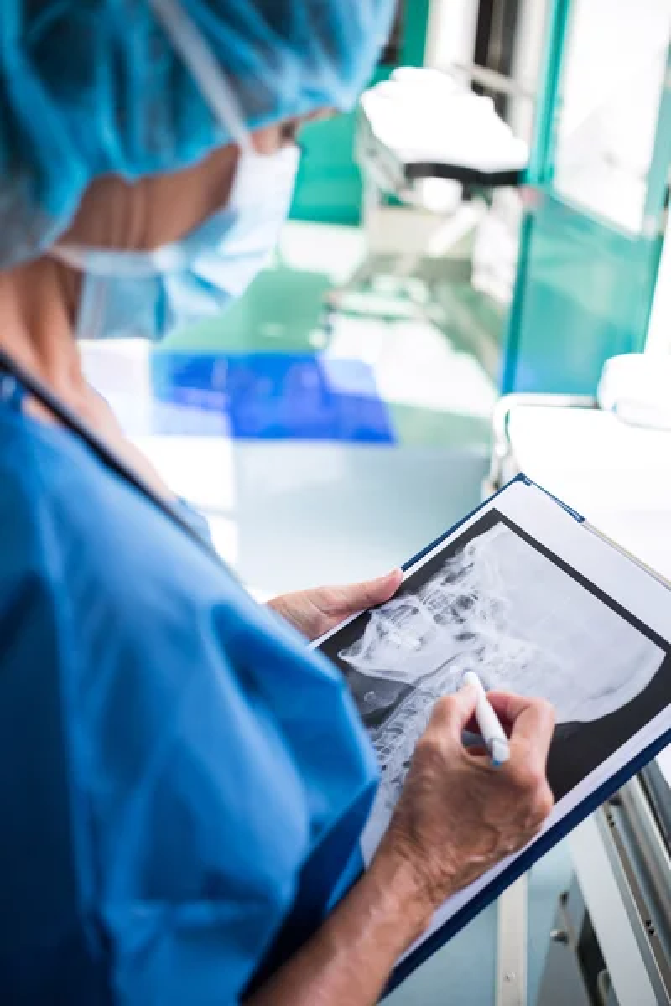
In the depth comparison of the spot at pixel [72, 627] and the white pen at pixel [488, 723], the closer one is the spot at pixel [72, 627].
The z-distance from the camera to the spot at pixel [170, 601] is 78.6 centimetres.
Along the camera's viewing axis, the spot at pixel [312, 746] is 85.3 centimetres out.
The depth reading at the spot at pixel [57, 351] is 87.6 centimetres.
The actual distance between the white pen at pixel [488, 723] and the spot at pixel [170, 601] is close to 28.3 centimetres.
